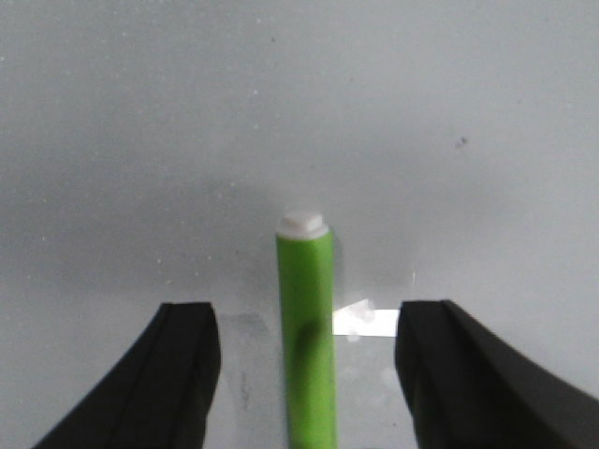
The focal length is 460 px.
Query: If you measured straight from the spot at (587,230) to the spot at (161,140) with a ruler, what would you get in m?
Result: My estimate is 0.131 m.
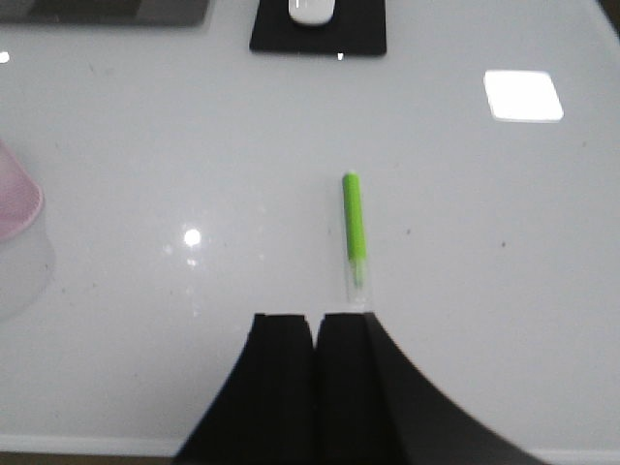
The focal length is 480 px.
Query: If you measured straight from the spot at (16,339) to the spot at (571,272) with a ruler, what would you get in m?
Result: My estimate is 0.447 m.
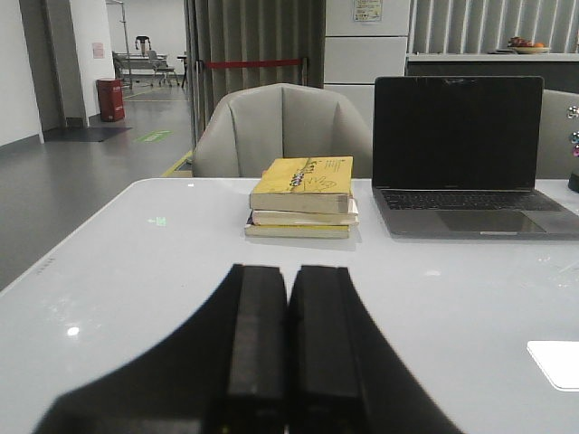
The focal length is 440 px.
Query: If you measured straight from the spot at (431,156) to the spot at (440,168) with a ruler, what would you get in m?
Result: My estimate is 0.027 m.
